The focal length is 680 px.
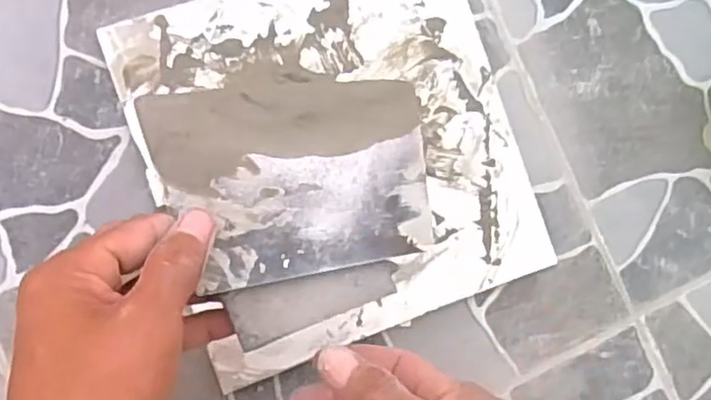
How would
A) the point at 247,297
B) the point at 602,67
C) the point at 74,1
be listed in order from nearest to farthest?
the point at 247,297 < the point at 74,1 < the point at 602,67

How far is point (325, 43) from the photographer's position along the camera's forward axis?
18.37 inches

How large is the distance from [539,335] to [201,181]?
29.2 centimetres

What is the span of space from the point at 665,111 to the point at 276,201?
0.333 meters

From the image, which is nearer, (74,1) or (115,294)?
(115,294)

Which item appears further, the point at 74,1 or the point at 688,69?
the point at 688,69

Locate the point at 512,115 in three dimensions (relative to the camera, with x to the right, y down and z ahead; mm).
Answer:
(111, -60, 486)

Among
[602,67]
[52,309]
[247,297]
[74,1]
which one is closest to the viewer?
[52,309]

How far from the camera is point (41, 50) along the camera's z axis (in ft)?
1.459

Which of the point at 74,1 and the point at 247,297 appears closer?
the point at 247,297

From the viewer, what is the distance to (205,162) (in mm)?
313

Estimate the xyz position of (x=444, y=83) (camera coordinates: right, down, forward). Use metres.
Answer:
(0.062, -0.081, 0.477)

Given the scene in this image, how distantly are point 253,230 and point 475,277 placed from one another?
0.215 meters

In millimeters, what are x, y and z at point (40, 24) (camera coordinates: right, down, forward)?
(-205, -114, 445)

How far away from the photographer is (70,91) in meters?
0.450

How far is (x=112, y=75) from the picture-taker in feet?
1.461

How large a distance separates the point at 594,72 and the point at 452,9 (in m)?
0.116

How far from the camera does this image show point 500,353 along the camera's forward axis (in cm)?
48.7

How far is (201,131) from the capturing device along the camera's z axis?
31.5 cm

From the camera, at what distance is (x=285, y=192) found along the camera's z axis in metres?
0.324

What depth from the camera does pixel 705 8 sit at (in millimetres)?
511

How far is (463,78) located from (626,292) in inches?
7.81

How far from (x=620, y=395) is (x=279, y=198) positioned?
32.4 cm
